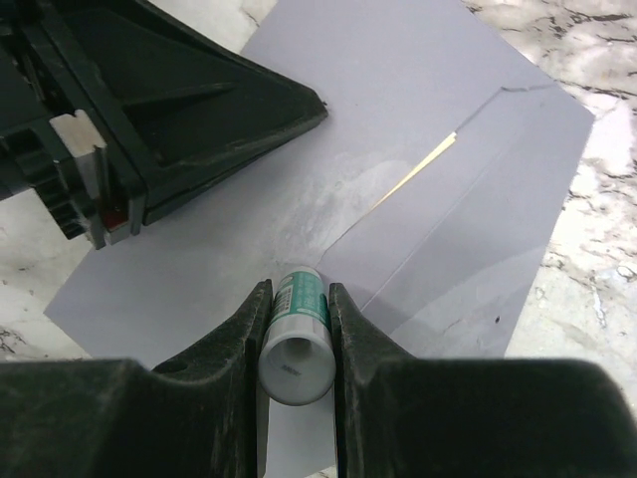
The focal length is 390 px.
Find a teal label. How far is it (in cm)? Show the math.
Position in the image: (301, 293)
Edges: (275, 296), (327, 301)
Size in the image = sqrt((327 - 275)^2 + (301 - 296)^2) = 52 px
True size: about 1.7 cm
Distance = focal length * true size / size in the image = 390 * 1.7 / 52 = 12.8 cm
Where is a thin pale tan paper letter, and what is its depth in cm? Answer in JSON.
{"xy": [420, 167], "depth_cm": 16.0}
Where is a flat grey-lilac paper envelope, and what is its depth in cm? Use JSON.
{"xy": [448, 250], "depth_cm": 16.1}
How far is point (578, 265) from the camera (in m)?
0.16
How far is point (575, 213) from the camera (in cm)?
15.6
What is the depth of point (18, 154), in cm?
8.0
